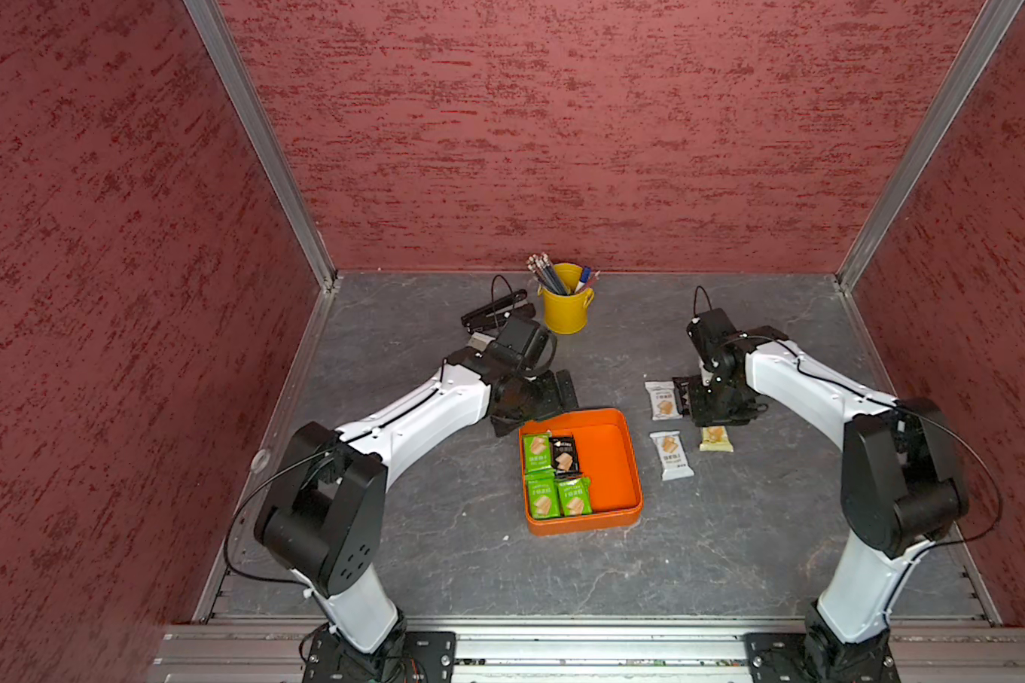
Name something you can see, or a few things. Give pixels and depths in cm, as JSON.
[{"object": "white cookie packet front", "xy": [669, 451], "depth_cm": 94.8}, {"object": "black stapler", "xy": [510, 309], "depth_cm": 114.0}, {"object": "pens in cup", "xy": [542, 269], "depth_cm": 101.9}, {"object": "yellow pen cup", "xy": [565, 311], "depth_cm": 109.3}]
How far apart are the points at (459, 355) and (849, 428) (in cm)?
42.5
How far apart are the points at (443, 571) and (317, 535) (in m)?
0.41
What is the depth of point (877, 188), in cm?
109.3
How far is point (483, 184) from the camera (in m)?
1.08
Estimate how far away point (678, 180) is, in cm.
107.9
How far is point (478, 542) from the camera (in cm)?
86.4
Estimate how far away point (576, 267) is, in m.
1.09
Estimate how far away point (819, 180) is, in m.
1.08
